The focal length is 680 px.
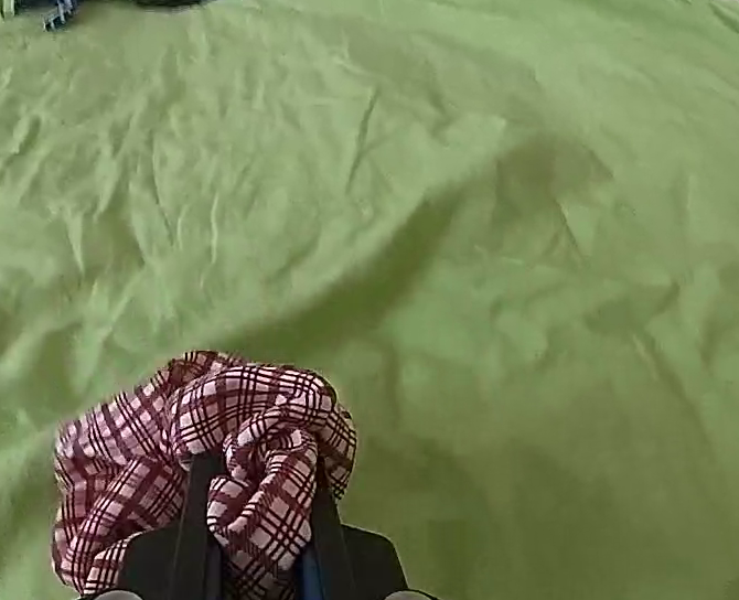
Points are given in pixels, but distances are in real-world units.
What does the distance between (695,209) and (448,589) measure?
216 mm

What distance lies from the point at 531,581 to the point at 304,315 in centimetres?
11.3

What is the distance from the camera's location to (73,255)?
0.812 feet

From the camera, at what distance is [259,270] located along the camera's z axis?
25.0 cm

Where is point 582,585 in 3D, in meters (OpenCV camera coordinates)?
(0.059, 0.074, 0.162)

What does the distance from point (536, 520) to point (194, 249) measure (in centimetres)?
16.1

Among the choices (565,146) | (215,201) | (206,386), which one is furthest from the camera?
(565,146)

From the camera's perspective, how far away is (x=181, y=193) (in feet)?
0.929

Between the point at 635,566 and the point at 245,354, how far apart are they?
0.134 m

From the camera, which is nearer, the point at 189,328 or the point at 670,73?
the point at 189,328

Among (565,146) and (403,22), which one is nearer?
(565,146)

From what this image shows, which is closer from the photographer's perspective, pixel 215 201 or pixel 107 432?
pixel 107 432

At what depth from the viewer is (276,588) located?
0.095 meters

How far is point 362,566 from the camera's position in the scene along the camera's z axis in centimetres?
9.0

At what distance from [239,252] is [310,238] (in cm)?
2.8

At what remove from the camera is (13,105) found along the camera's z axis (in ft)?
1.075

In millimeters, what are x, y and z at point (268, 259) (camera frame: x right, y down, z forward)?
(-38, -15, 255)

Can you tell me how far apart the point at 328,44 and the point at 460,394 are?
0.856 feet

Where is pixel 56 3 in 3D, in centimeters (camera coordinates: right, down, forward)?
(-22.4, -22.3, 42.9)

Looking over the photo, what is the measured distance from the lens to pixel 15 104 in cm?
33.0

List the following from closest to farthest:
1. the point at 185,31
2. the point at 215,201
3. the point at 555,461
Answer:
the point at 555,461 < the point at 215,201 < the point at 185,31

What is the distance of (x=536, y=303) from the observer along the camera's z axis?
0.244m

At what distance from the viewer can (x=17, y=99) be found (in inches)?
13.06
